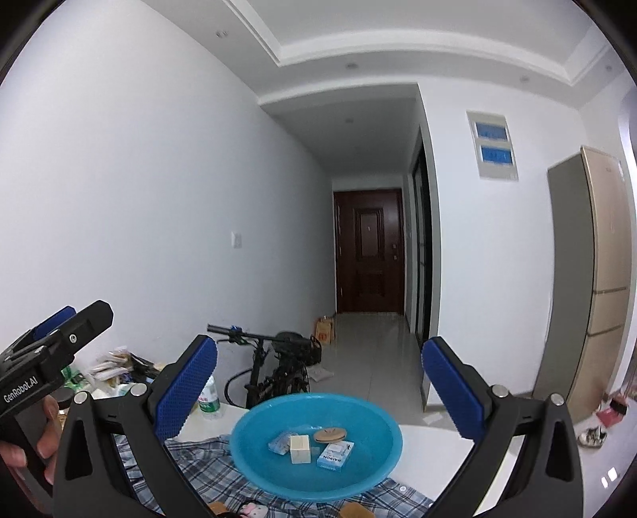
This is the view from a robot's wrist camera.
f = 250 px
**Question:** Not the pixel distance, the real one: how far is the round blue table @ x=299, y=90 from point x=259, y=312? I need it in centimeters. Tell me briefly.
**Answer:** I can't find the round blue table in this picture.

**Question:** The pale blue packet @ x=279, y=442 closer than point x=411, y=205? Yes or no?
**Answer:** yes

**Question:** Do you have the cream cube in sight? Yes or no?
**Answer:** yes

